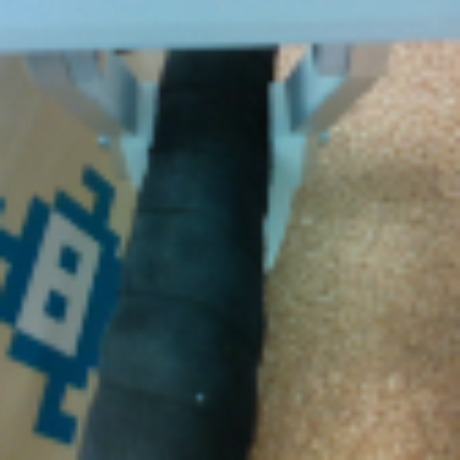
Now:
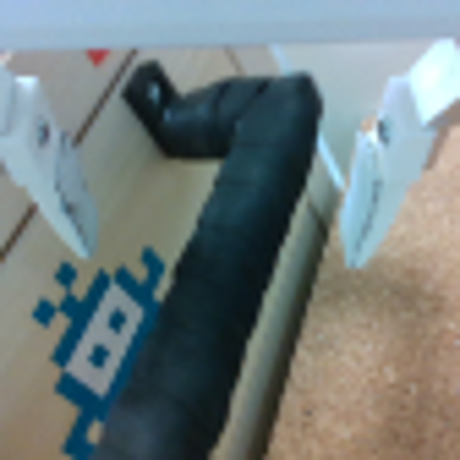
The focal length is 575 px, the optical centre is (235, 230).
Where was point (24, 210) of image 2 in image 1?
out of view
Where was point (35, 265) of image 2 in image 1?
out of view
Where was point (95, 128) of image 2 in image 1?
out of view
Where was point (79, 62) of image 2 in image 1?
out of view
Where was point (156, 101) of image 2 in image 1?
out of view
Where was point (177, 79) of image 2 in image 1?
out of view
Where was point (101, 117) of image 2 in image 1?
out of view
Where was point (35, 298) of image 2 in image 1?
out of view
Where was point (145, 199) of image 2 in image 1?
out of view
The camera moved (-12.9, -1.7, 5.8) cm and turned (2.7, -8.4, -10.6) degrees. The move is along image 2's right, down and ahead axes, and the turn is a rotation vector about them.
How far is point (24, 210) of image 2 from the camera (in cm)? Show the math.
Same point in image 1: out of view, so can't triangulate
Depth by eye ≈ 20.1 cm
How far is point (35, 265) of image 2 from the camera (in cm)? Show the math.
Same point in image 1: out of view, so can't triangulate
Depth by eye ≈ 20.5 cm
